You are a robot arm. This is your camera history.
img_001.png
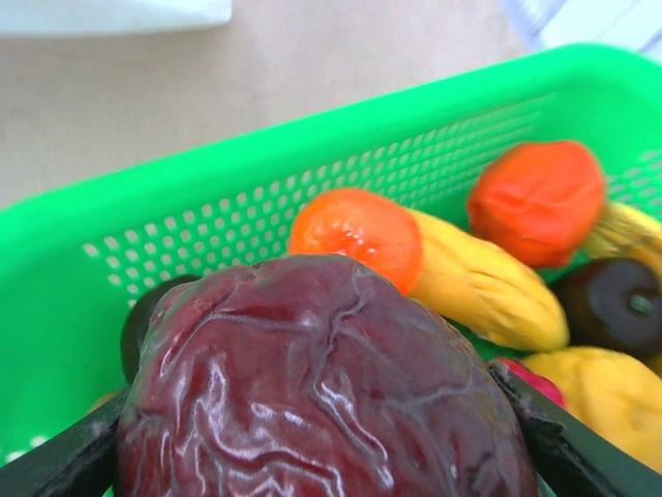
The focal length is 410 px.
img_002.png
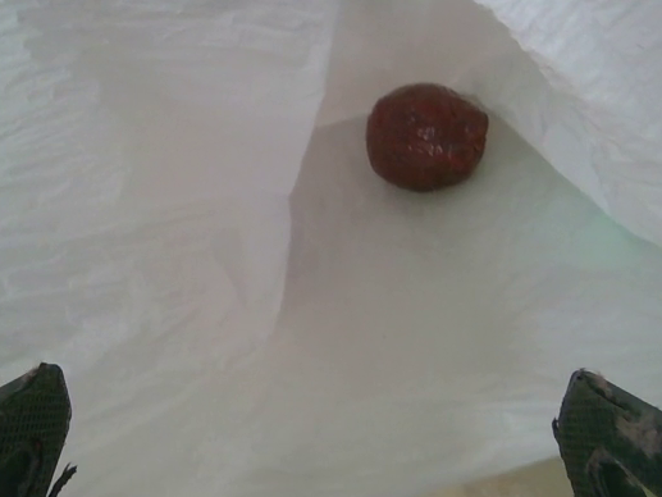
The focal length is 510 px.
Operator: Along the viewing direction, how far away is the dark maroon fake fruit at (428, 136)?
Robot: 0.333 m.
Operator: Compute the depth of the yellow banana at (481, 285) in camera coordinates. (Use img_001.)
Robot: 0.205 m.
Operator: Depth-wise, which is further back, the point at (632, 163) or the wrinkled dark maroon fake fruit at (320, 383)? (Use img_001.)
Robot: The point at (632, 163).
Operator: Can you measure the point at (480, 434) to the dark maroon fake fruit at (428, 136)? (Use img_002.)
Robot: 0.185 m.
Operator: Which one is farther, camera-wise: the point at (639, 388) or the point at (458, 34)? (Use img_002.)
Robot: The point at (458, 34).
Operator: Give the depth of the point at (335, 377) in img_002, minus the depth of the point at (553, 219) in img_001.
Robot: 0.116 m.
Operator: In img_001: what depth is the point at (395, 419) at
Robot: 0.063 m.
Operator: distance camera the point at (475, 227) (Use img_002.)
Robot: 0.354 m.
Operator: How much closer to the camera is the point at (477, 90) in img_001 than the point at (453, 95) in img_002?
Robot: 0.156 m.
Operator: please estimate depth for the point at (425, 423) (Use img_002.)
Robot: 0.303 m.
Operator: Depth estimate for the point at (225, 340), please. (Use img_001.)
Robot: 0.069 m.
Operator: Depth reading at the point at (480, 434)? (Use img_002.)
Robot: 0.295 m.
